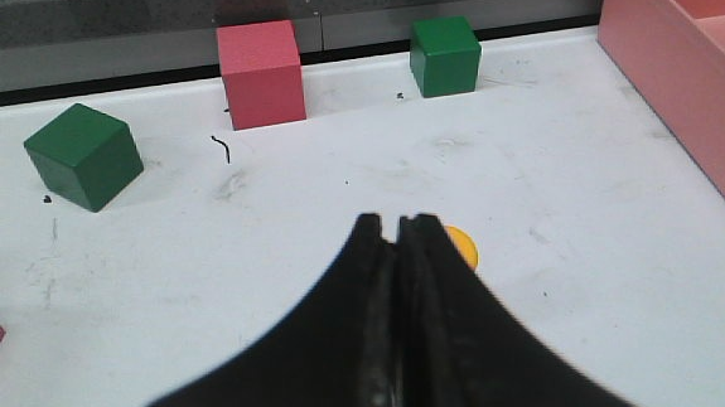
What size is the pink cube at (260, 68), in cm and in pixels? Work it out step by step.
Physical span ~ 8.2 cm
Edge pixels: (254, 24), (268, 124)
Span in the image = sqrt((268 - 254)**2 + (124 - 24)**2) = 101 px
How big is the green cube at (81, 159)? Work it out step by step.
Physical span ~ 7.0 cm
Edge pixels: (48, 185), (127, 126)
Span in the image = sqrt((127 - 48)**2 + (185 - 126)**2) = 99 px
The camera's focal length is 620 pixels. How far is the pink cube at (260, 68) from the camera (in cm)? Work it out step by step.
Distance = focal length * physical span / span in the image = 620 * 8.2 / 101 = 50.3 cm
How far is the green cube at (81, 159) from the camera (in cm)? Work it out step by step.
Distance = focal length * physical span / span in the image = 620 * 7.0 / 99 = 43.8 cm
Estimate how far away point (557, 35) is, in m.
0.611
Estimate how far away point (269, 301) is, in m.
0.395
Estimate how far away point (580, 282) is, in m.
0.415
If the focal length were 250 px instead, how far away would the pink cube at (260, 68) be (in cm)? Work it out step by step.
Distance = focal length * physical span / span in the image = 250 * 8.2 / 101 = 20.3 cm
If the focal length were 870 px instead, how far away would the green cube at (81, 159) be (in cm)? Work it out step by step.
Distance = focal length * physical span / span in the image = 870 * 7.0 / 99 = 61.5 cm
